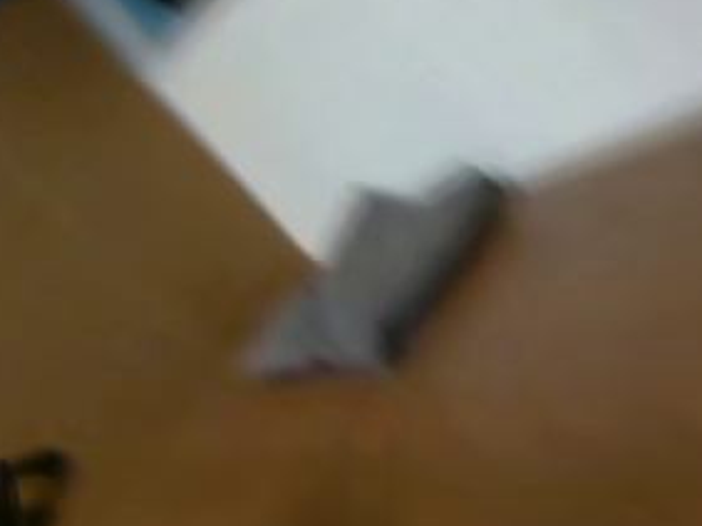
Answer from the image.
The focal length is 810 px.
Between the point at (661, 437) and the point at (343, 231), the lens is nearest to the point at (661, 437).
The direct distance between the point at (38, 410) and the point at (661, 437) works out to 31.4 in.
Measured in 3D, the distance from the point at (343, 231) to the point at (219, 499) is 13.3 in.
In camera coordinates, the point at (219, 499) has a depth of 29.5 in.
